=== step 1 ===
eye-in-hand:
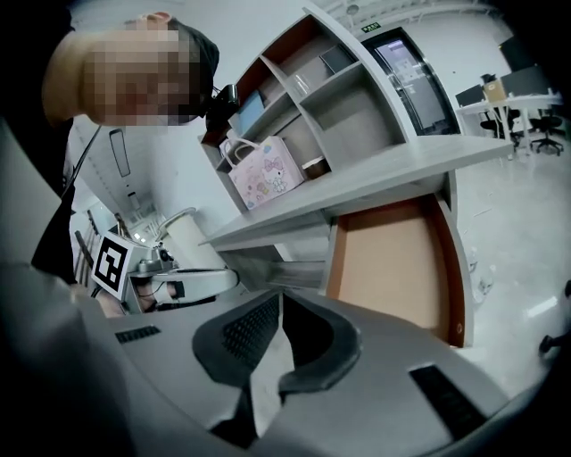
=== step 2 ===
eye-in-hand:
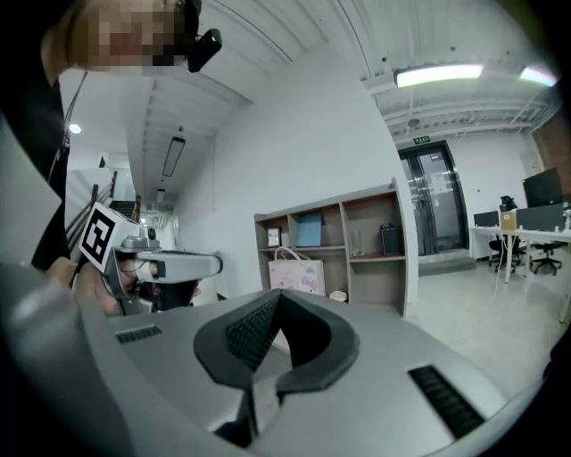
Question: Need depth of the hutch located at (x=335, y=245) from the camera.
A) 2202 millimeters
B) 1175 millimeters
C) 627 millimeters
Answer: C

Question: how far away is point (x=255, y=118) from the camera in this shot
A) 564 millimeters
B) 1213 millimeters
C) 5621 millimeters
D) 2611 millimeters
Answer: B

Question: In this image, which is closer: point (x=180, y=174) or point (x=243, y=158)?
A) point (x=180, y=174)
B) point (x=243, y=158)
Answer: B

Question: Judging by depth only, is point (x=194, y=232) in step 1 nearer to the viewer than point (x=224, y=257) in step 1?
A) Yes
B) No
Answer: B

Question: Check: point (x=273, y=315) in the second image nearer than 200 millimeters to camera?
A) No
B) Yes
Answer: B

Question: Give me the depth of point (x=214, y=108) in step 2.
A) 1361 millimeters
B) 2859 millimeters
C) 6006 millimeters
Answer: A

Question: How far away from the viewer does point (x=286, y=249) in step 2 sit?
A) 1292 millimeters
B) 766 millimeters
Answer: B

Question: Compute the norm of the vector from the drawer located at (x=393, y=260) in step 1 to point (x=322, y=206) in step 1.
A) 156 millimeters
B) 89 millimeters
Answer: A

